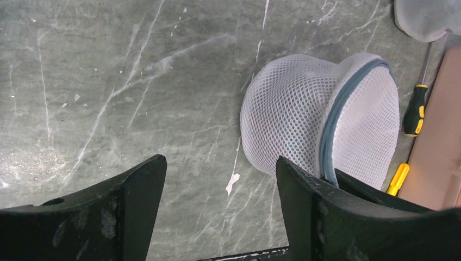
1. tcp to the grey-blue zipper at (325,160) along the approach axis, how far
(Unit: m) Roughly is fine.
0.02
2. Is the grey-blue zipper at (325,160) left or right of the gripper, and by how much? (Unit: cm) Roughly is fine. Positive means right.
+8
